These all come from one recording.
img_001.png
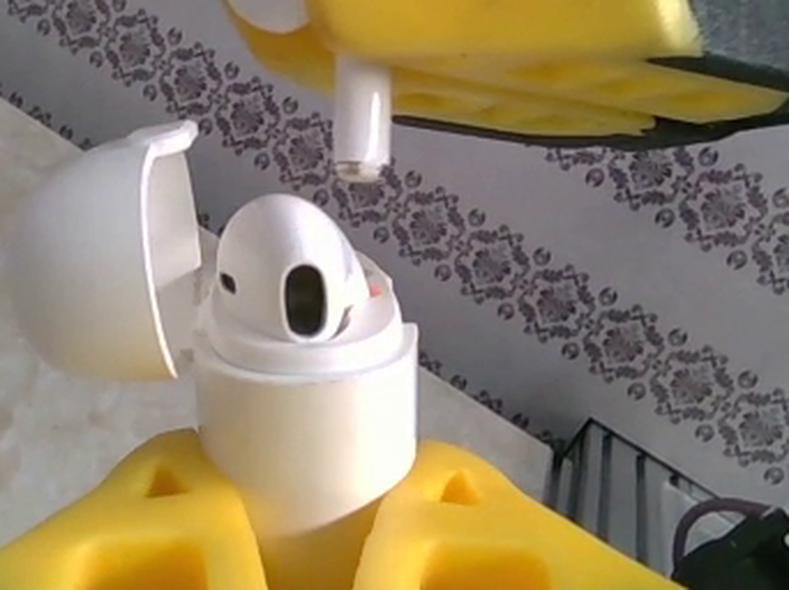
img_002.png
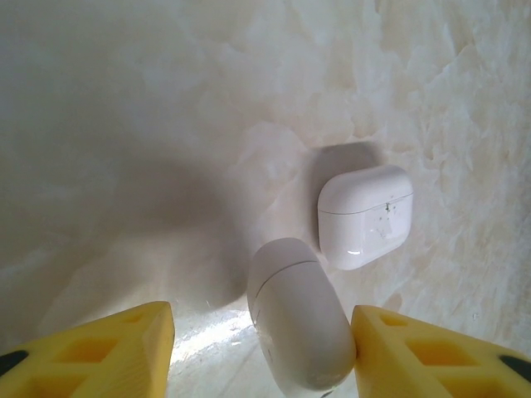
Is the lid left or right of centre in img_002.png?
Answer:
right
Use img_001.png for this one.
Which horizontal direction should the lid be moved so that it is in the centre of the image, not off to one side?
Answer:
right
